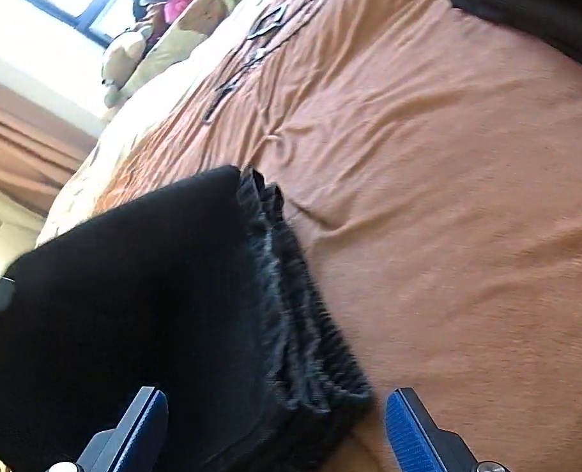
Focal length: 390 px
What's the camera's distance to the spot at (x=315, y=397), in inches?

6.5 inches

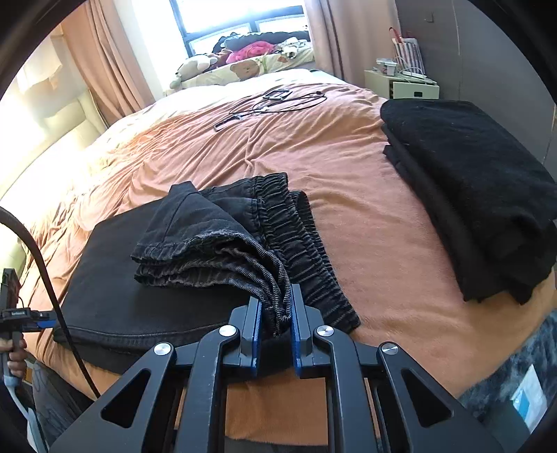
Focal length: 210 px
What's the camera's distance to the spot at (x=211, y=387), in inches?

1.9 inches

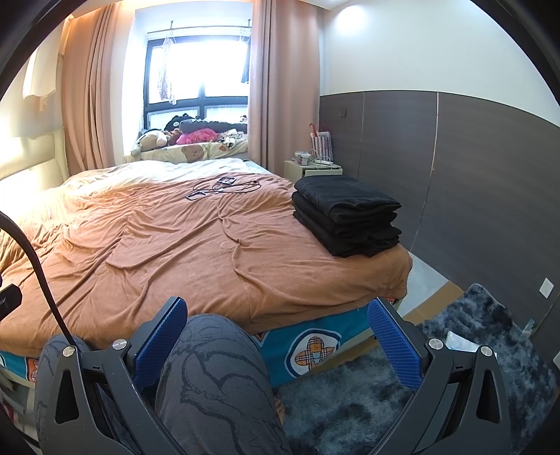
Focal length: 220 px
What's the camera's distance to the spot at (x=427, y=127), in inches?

43.8 inches

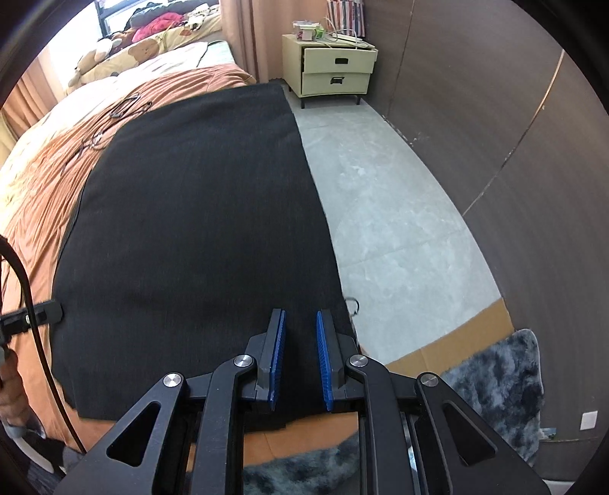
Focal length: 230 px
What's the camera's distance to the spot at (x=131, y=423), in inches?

1.6 inches

